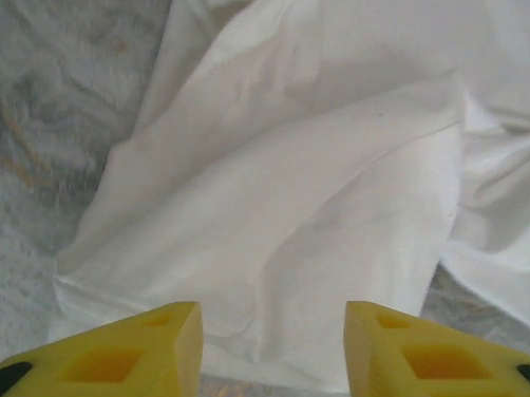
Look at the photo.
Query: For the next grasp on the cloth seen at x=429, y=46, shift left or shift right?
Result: right
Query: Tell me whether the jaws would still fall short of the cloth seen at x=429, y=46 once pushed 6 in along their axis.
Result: yes
